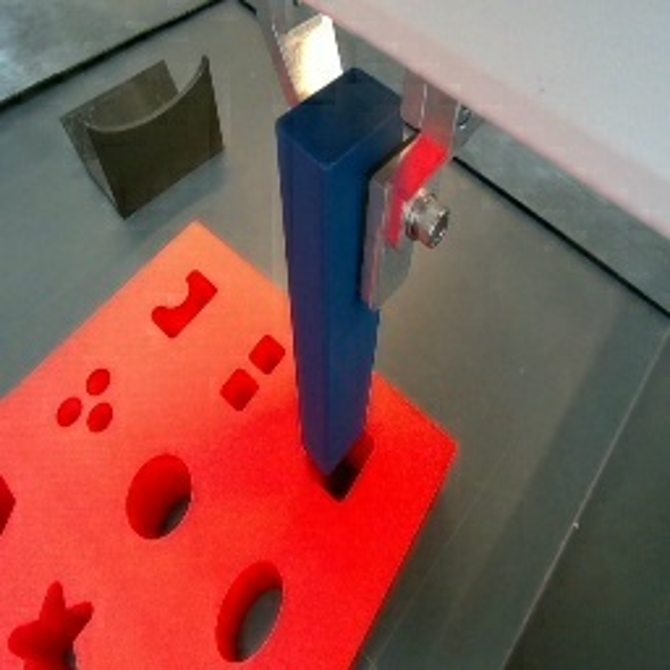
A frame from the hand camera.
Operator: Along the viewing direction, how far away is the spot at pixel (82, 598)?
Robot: Somewhere near 19.9 centimeters.
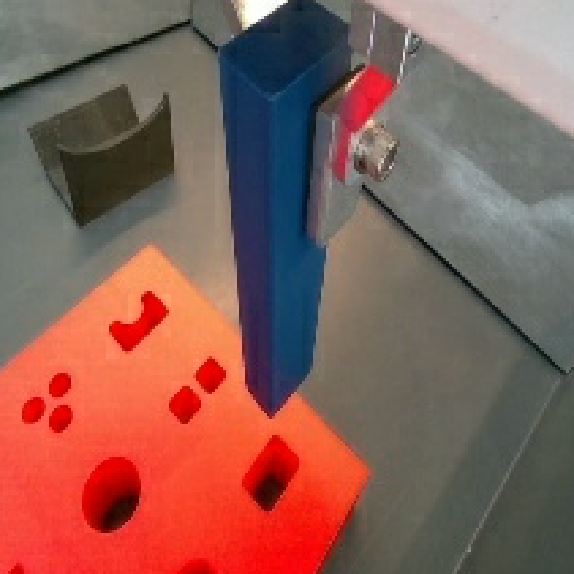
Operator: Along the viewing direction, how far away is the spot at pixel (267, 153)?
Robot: Somewhere near 12.2 centimeters.
